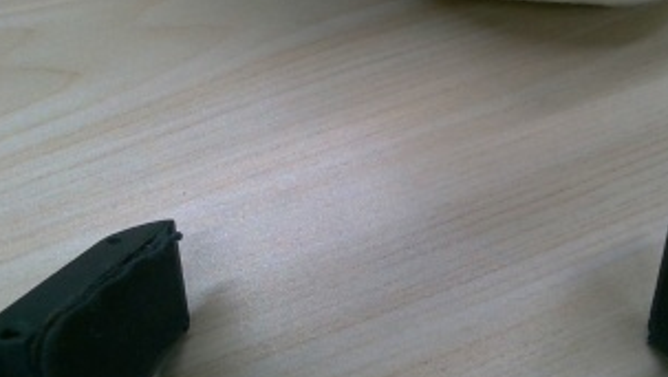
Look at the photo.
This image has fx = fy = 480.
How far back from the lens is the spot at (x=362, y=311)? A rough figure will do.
I'd estimate 10 cm.
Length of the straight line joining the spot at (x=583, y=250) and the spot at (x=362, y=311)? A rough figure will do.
About 5 cm, straight-line.
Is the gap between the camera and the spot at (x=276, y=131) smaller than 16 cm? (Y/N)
Y.
